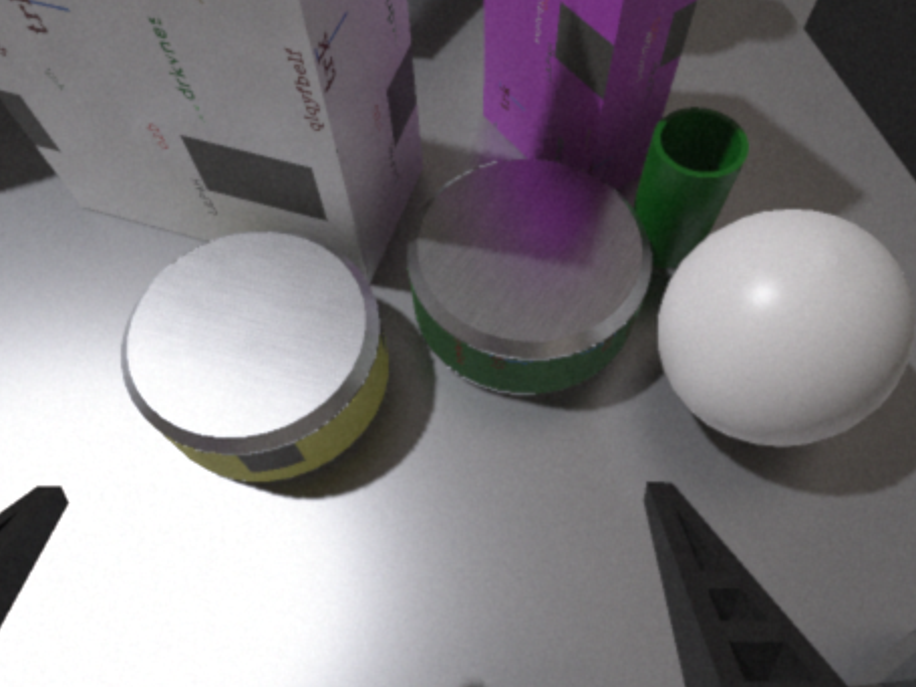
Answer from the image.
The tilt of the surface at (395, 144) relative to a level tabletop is 90 degrees.
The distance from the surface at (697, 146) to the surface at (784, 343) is 0.10 m.
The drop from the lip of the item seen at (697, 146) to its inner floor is 0.05 m.
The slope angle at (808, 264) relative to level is 9 degrees.
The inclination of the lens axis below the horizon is 60 degrees.
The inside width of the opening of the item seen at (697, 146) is 0.03 m.
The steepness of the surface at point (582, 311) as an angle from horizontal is 0 degrees.
